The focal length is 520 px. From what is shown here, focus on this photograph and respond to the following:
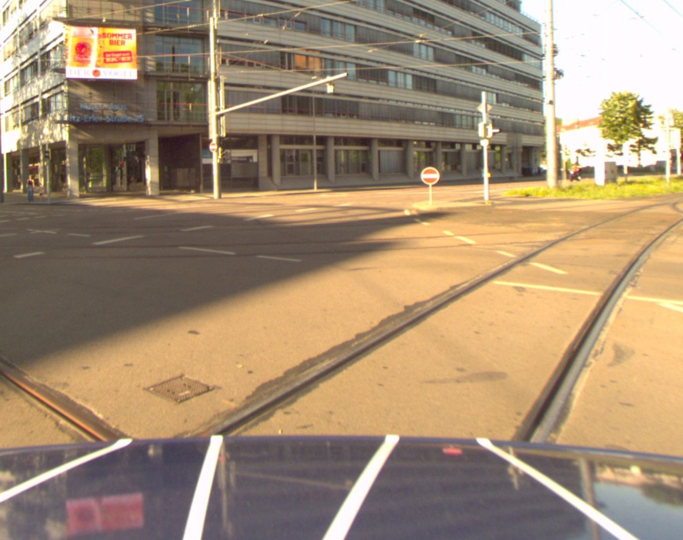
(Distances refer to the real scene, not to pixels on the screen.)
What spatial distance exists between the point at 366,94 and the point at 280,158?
1111 centimetres

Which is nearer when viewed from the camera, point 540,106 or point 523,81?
point 523,81

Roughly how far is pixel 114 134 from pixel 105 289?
27636 mm

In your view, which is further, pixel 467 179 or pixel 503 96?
pixel 503 96

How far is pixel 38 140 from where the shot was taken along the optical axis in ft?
113

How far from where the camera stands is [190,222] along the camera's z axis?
16146mm

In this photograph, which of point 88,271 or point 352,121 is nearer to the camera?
point 88,271

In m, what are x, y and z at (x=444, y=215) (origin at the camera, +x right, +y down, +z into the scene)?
(3.43, -2.00, 19.69)

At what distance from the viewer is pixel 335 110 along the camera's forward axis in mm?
41642

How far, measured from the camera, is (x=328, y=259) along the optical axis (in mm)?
10265

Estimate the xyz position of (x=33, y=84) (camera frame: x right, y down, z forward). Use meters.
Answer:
(-23.28, -13.80, 33.97)

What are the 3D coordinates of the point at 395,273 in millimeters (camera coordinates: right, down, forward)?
(792, 21, 9167)

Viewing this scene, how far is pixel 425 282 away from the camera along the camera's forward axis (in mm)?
8477

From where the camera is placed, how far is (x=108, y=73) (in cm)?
2879

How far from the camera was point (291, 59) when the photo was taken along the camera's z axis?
1477 inches

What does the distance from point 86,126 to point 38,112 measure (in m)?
8.32

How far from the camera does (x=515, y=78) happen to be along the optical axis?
70.6 metres

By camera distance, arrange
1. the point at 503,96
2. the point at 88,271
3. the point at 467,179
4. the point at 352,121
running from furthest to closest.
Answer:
the point at 503,96 > the point at 467,179 > the point at 352,121 > the point at 88,271

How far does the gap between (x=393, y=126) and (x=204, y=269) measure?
41674 millimetres

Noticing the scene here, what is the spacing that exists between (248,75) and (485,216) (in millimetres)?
22257

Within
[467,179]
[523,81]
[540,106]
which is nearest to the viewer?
[467,179]

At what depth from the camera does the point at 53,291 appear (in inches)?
276

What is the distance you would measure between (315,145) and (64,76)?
63.1ft
